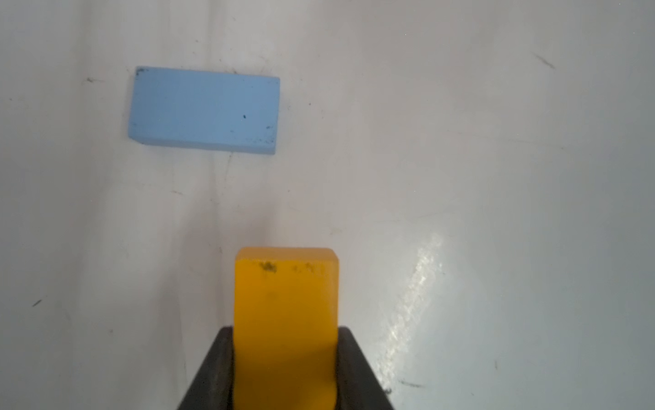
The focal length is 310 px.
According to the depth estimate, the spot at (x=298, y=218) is fourteen centimetres from the camera.
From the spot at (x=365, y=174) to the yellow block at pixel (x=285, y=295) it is eight centimetres.
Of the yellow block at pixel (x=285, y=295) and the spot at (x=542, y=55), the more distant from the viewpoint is the spot at (x=542, y=55).
